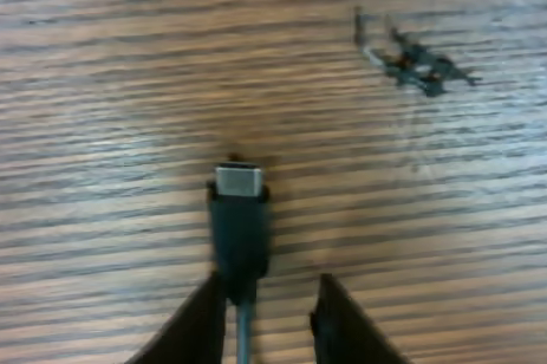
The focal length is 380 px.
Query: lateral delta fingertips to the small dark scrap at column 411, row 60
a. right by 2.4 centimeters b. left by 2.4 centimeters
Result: a
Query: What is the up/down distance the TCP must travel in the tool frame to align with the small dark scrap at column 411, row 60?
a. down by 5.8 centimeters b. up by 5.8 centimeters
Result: b
